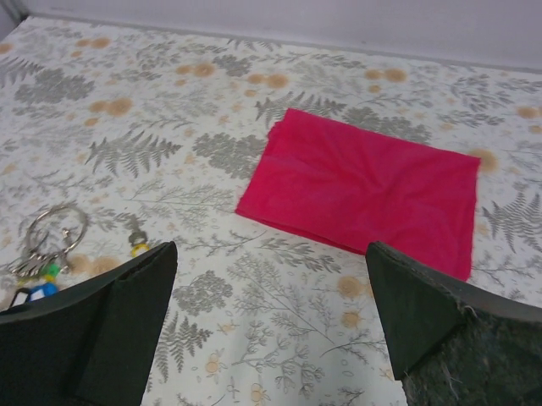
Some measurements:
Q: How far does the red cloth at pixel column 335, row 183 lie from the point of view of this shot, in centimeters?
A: It's about 45.8 centimeters away.
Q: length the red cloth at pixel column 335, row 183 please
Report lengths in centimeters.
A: Roughly 29.6 centimeters at its longest.
